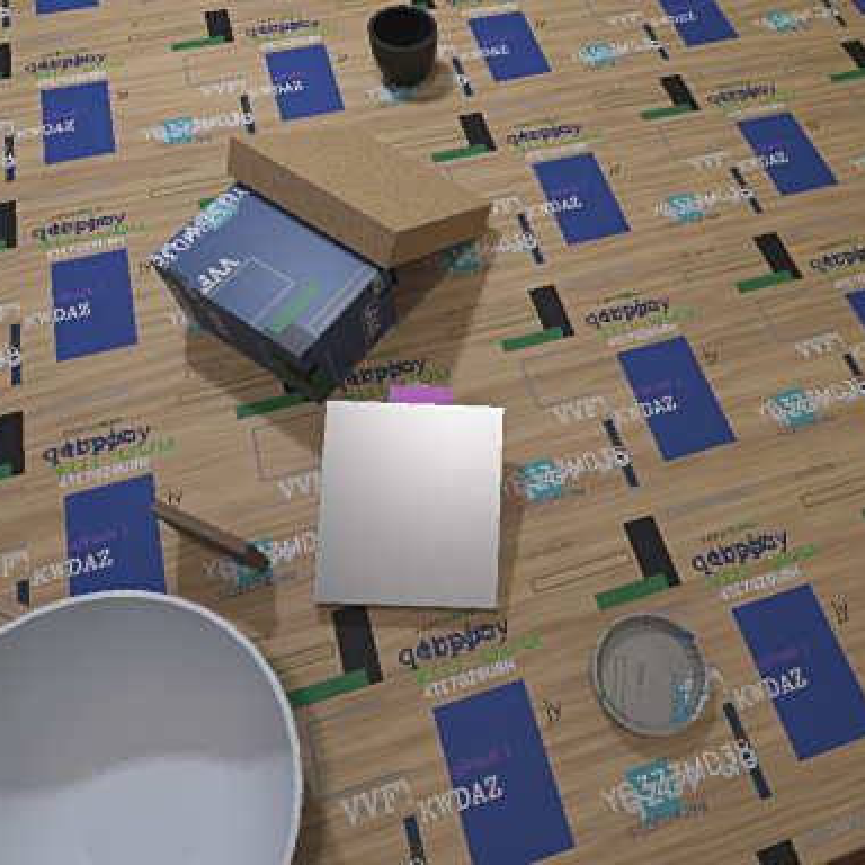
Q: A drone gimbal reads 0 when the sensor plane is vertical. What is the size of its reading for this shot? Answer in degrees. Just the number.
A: 66
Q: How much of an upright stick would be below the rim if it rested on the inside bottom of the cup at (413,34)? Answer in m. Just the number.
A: 0.036
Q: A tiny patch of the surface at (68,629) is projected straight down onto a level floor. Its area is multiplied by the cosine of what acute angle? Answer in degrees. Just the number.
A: 73
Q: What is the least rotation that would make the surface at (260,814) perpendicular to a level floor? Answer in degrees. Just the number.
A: 46
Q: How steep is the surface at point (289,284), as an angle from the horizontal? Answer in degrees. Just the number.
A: 0
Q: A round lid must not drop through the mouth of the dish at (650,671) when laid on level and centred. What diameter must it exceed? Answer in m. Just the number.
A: 0.060
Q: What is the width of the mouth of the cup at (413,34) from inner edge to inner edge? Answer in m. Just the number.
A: 0.048
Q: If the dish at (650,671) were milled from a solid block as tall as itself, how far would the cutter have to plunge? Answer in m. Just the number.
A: 0.010
